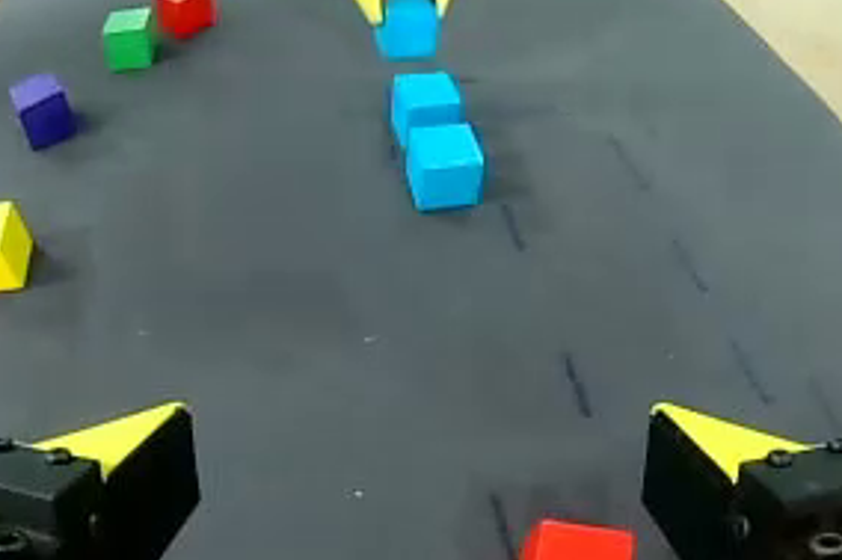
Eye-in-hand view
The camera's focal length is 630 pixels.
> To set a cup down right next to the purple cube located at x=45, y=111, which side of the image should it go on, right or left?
left
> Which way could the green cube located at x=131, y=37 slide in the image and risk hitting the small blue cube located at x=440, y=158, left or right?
right
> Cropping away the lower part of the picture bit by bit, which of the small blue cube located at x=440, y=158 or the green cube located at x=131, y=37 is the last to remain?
the green cube
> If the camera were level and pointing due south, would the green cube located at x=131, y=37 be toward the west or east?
east
